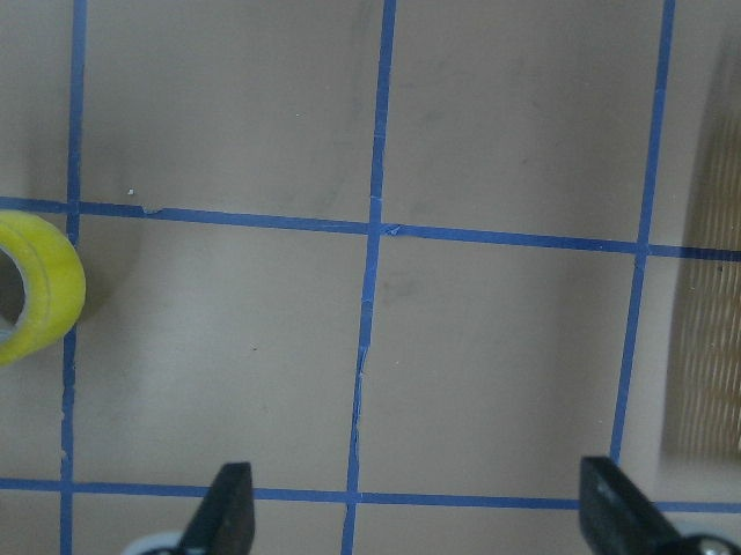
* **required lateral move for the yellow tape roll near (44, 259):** left
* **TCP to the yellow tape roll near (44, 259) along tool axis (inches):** 8.6
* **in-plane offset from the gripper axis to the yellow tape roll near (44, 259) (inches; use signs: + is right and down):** (-9.5, -2.0)
